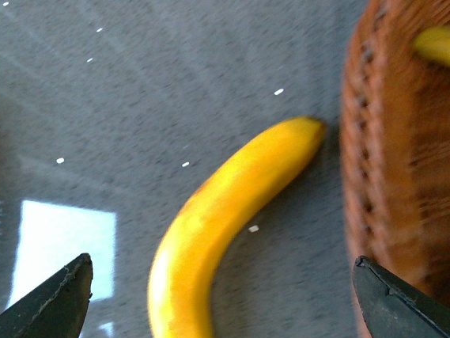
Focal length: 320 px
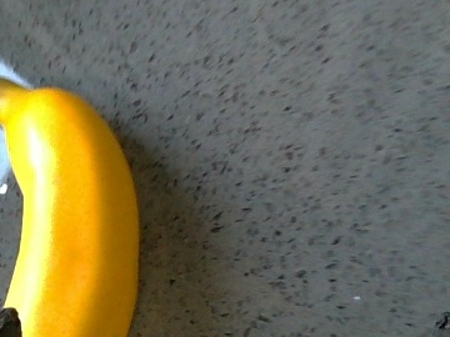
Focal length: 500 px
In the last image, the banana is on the left.
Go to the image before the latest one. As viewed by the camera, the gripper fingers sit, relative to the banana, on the left.
